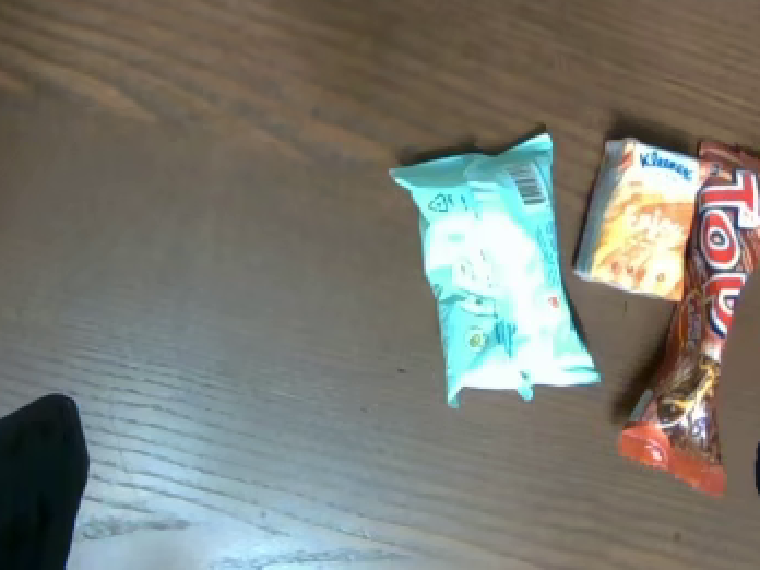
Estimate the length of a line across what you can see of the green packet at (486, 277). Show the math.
Actual span: about 6.3 cm
Endpoints: (432, 290), (557, 261)
Span in the image = sqrt((557 - 432)^2 + (290 - 261)^2) = 128 px
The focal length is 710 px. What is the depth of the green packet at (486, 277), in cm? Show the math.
Depth = focal length * actual span / span in the image = 710 * 6.3 / 128 = 34.9 cm
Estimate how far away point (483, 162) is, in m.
0.362
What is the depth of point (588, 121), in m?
0.383
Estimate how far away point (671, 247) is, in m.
0.351
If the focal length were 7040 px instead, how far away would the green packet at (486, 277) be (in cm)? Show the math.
Depth = focal length * actual span / span in the image = 7040 * 6.3 / 128 = 346.5 cm
